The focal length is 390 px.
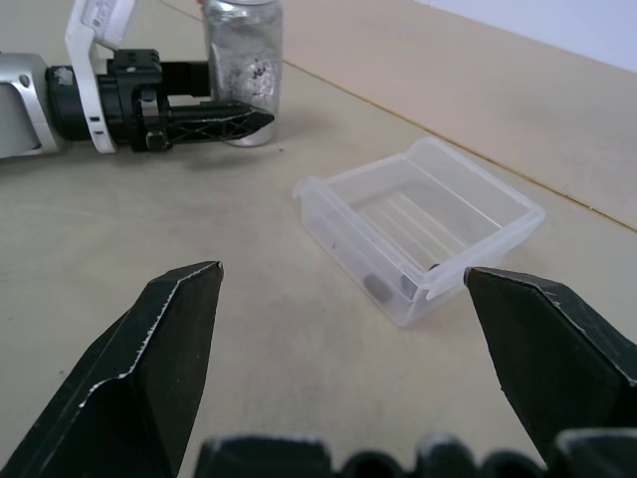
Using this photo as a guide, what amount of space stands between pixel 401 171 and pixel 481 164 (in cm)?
9.1

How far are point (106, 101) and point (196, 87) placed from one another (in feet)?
0.234

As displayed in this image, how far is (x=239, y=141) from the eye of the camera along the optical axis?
322 mm

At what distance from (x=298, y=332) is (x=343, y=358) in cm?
2.8

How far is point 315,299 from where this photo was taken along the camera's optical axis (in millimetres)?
224

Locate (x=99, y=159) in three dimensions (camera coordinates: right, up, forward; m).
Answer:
(-0.165, 0.058, 0.299)

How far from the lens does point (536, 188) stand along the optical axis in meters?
0.322

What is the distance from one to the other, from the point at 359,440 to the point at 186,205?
0.186 meters

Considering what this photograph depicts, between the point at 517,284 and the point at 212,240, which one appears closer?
the point at 517,284

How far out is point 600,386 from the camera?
60mm

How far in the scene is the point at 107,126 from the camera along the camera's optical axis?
25.9 centimetres

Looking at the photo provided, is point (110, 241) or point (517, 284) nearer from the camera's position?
point (517, 284)

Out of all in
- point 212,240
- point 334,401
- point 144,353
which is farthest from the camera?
point 212,240

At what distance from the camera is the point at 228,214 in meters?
0.270

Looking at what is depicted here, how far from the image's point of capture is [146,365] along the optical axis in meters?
0.061

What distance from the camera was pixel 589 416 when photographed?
0.063 metres

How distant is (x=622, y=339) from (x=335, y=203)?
18.0cm

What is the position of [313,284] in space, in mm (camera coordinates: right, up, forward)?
(0, -29, 232)

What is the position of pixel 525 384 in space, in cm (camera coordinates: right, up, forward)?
(4.2, -3.0, 7.8)

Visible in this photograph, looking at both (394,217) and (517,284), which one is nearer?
(517,284)

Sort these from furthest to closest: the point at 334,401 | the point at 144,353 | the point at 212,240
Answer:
the point at 212,240 → the point at 334,401 → the point at 144,353

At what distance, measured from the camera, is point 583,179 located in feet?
1.097
